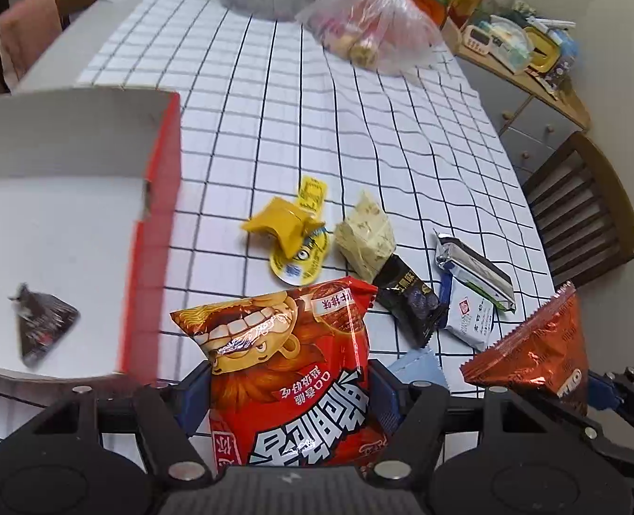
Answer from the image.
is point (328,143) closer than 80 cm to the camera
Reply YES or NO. YES
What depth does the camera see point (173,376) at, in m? about 0.239 m
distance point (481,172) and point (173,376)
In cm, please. about 48.5 cm
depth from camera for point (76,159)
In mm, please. about 267 mm
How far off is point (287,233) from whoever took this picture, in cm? about 28.6 cm
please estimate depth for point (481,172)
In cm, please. about 48.0 cm
